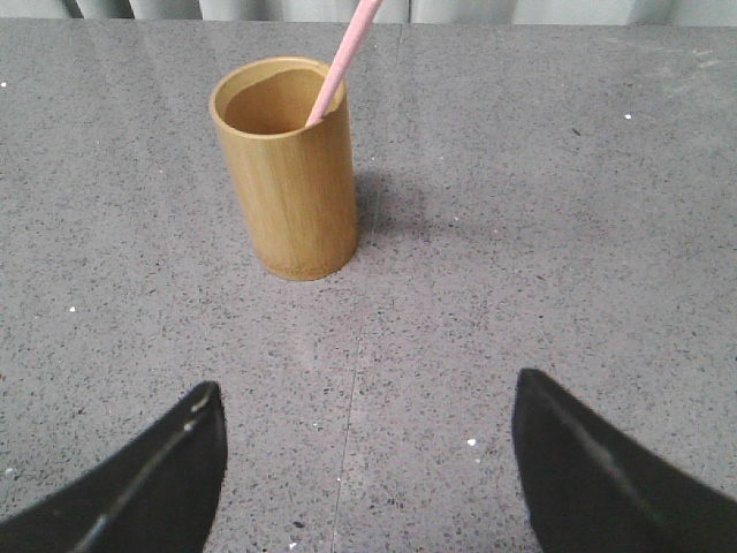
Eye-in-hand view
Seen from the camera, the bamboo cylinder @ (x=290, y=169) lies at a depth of 32 cm.
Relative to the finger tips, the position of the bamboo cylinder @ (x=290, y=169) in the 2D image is higher.
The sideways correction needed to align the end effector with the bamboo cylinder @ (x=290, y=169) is 5 cm left.
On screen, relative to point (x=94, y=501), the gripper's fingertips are higher.
